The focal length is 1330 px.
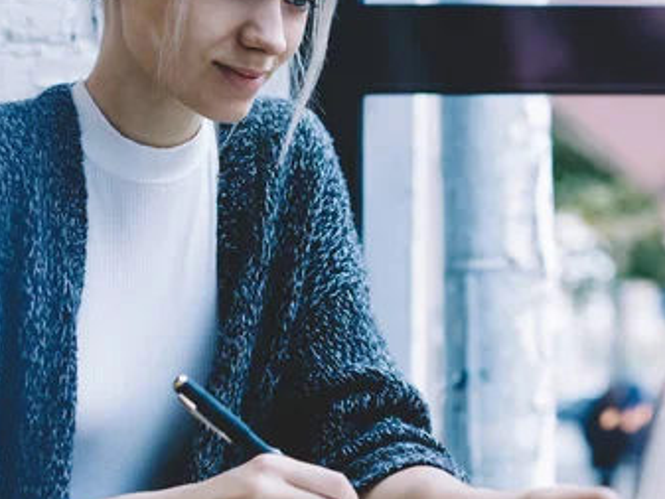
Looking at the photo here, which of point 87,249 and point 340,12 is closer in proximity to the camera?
point 87,249

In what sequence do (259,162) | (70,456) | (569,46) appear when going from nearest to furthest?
(70,456)
(259,162)
(569,46)

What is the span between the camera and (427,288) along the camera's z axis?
185cm

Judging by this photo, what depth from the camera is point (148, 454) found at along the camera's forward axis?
54.3 inches

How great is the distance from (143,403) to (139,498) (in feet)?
1.32

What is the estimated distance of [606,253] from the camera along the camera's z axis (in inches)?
77.4

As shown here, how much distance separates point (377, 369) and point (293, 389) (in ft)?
0.39

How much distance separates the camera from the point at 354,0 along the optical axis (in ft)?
5.96

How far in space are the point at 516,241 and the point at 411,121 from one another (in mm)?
220

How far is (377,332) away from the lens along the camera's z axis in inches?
56.4

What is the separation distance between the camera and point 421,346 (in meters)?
1.85

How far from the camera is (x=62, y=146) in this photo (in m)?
1.40

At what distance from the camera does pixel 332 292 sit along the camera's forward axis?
1.43 meters

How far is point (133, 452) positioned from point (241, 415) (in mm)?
124

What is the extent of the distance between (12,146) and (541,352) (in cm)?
80

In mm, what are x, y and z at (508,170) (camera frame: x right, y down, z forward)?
(243, -110, 1836)

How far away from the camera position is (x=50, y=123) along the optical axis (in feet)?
4.66

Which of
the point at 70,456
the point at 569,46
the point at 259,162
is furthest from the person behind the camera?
the point at 569,46

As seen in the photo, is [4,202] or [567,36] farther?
[567,36]

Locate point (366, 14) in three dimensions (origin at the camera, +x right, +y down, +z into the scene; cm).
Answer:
(5, -32, 181)

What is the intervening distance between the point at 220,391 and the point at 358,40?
2.09 ft

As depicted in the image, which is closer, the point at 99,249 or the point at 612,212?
the point at 99,249

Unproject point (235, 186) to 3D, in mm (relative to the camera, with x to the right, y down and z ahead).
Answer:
(-107, -70, 1497)
